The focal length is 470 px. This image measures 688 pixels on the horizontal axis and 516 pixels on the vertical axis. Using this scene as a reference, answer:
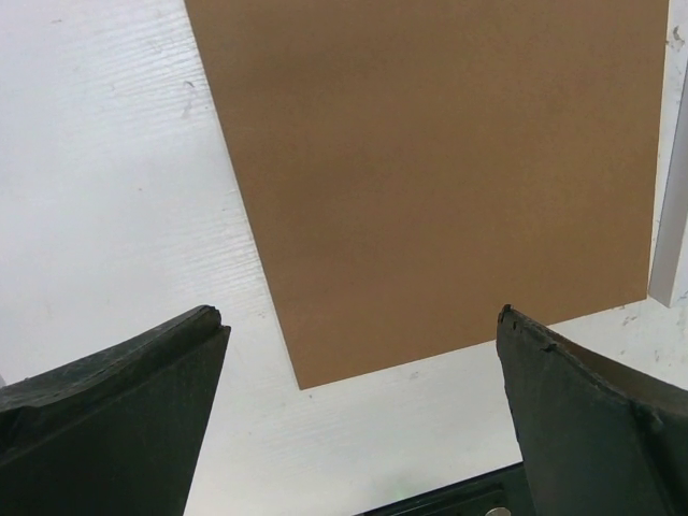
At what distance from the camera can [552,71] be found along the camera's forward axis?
30.4cm

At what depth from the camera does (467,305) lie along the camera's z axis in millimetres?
365

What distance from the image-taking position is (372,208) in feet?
1.069

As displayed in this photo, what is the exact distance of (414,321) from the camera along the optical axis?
1.194ft

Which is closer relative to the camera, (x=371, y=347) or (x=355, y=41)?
(x=355, y=41)

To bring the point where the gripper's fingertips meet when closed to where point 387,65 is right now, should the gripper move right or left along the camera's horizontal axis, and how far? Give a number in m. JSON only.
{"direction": "right", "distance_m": 0.023}

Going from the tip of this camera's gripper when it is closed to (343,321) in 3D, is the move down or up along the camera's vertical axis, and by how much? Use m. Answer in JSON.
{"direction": "down", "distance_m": 0.030}

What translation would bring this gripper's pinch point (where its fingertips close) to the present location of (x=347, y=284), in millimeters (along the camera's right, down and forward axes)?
(-1, 1, 196)

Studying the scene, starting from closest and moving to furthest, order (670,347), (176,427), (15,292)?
1. (176,427)
2. (15,292)
3. (670,347)

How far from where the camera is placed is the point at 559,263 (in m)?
0.360

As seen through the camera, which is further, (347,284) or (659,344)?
(659,344)

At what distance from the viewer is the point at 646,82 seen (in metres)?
0.313

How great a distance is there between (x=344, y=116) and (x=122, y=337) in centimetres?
22.1

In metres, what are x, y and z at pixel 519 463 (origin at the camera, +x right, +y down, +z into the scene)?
(0.173, 0.202, 0.442)

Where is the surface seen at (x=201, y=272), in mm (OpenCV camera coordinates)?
(-98, 10, 330)

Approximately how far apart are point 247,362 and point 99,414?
0.925 feet

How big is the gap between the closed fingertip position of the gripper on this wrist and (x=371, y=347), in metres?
0.226

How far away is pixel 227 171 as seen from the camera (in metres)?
0.306

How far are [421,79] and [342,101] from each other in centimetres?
5.3

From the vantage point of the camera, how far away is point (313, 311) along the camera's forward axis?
35.0 centimetres

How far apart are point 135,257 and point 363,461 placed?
0.850 ft

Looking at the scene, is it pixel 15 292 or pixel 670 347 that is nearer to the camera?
pixel 15 292

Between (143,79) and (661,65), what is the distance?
343 mm

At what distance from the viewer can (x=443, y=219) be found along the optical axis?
1.100ft

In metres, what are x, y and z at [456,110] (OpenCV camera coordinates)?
(0.075, -0.098, 0.307)

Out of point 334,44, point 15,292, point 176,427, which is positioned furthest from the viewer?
point 15,292

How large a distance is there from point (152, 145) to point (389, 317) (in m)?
0.203
